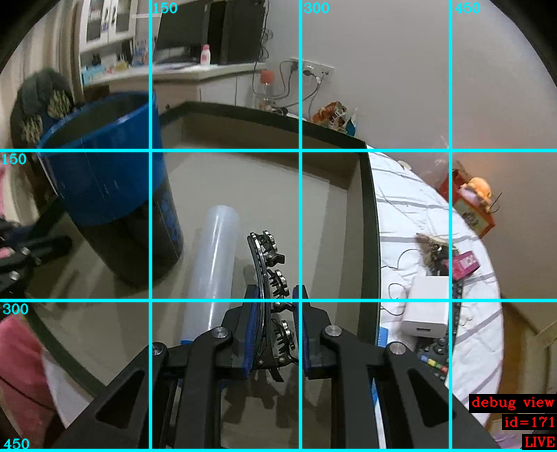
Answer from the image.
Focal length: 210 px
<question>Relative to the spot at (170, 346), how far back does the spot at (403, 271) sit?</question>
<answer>2.7 inches</answer>
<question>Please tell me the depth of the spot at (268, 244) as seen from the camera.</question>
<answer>5.5 inches</answer>
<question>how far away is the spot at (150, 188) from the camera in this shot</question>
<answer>3.4 inches</answer>
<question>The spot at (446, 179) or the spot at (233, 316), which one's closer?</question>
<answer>The spot at (233, 316)</answer>
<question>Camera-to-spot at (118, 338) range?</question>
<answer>4.0 inches</answer>
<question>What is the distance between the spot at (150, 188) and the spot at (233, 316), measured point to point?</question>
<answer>2.8 inches</answer>
